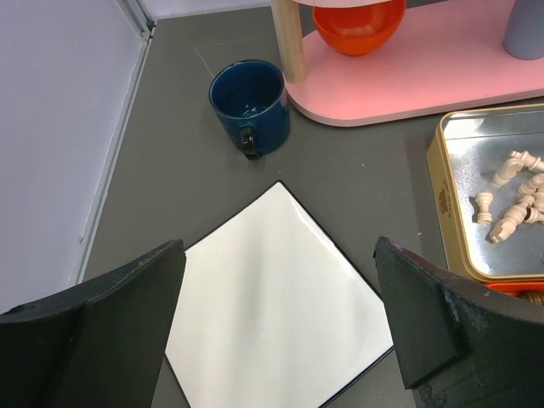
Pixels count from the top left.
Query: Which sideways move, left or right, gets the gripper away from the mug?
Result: right
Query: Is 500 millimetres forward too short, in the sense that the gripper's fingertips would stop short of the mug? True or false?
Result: false
